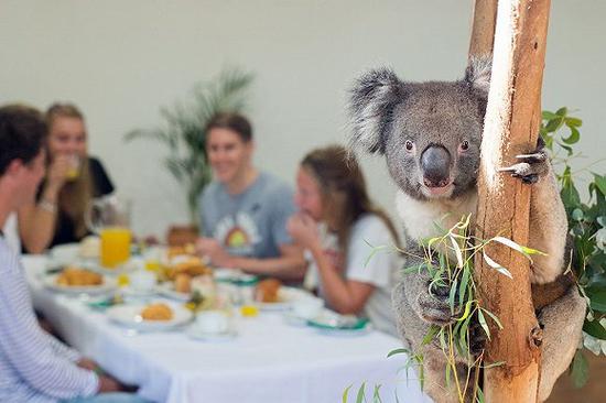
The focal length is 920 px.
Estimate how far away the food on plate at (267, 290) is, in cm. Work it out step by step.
Edges: (255, 290), (278, 290)
Actual span ≈ 8.3 cm
Apparent span = 278 − 255 = 23 px
Depth = focal length × actual span ÷ apparent span = 920 × 8.3 ÷ 23 = 332.0 cm
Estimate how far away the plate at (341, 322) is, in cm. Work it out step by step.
Edges: (312, 317), (366, 330)
Actual span ≈ 17.1 cm
Apparent span = √((366 − 312)² + (330 − 317)²) = 56 px
Depth = focal length × actual span ÷ apparent span = 920 × 17.1 ÷ 56 = 280.9 cm
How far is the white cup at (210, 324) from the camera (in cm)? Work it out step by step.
Edges: (195, 322), (229, 322)
Actual span ≈ 10.5 cm
Apparent span = 229 − 195 = 34 px
Depth = focal length × actual span ÷ apparent span = 920 × 10.5 ÷ 34 = 284.1 cm
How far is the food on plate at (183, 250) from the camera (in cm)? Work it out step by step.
Edges: (167, 252), (196, 248)
Actual span ≈ 13.2 cm
Apparent span = √((196 − 167)² + (252 − 248)²) = 29 px
Depth = focal length × actual span ÷ apparent span = 920 × 13.2 ÷ 29 = 418.8 cm
